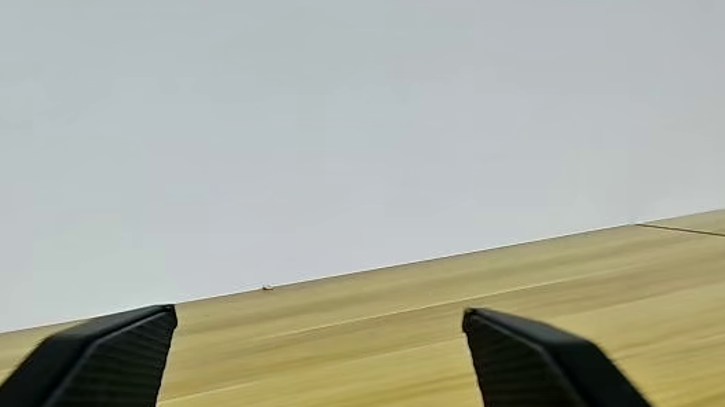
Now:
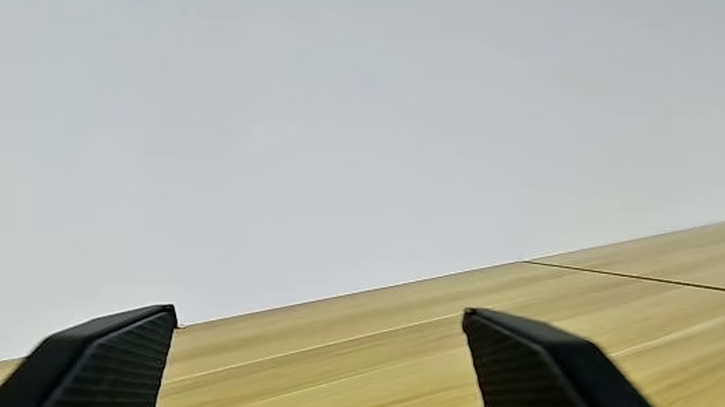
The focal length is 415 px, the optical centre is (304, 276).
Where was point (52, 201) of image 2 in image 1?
[163, 163]
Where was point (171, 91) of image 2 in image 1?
[272, 47]
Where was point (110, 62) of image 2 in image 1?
[215, 21]
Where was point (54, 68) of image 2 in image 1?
[164, 30]
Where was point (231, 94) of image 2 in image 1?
[331, 47]
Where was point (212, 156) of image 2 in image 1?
[310, 114]
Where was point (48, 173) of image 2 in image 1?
[159, 136]
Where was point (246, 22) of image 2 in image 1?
out of view
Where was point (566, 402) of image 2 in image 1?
on the gripper
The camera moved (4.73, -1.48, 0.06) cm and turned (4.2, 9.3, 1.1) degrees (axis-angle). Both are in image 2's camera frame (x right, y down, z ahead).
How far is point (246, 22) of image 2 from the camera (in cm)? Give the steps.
Match in image 1: out of view, so can't triangulate
Estimated depth ≈ 68.0 cm
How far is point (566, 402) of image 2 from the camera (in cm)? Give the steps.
Match in image 1: it moves with the camera, so can't triangulate
Estimated depth ≈ 6.1 cm
